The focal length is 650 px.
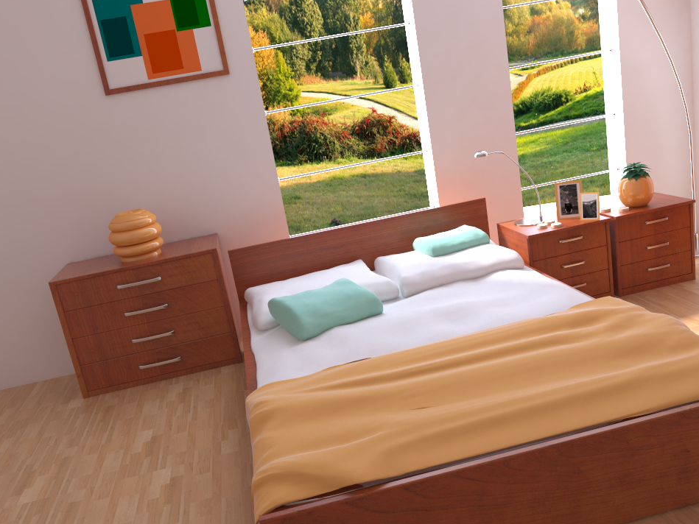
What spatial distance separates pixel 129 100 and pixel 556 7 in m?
3.78

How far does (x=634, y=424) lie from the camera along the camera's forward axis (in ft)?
5.64

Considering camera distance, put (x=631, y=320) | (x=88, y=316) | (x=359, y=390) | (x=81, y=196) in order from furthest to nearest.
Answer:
(x=81, y=196)
(x=88, y=316)
(x=631, y=320)
(x=359, y=390)

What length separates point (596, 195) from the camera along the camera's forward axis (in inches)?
128

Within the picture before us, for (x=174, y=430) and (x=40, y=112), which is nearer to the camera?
(x=174, y=430)

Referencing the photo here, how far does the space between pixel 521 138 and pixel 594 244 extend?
8.91 feet

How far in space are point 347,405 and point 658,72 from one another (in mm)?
3064

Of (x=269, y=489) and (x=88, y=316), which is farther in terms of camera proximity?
(x=88, y=316)

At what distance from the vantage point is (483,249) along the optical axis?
3203 millimetres

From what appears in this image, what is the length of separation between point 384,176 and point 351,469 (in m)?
4.39

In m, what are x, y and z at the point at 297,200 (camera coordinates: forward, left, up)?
(5.75, 0.46, 0.54)

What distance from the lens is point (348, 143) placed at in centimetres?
574

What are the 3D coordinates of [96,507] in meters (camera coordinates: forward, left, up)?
(2.29, 0.90, -0.87)

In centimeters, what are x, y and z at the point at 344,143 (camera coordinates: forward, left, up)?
(573, 5, 104)

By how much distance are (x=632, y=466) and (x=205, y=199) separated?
254cm

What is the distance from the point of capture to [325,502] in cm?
161

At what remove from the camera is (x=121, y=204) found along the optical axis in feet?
11.4

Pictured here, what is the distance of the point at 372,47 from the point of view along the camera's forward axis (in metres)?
5.58

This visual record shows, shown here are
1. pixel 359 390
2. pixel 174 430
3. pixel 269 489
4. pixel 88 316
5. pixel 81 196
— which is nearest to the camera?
pixel 269 489

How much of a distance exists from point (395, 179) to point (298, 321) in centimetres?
343

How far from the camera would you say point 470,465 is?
65.3 inches

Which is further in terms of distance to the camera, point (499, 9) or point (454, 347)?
point (499, 9)

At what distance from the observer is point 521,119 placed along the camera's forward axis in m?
5.75
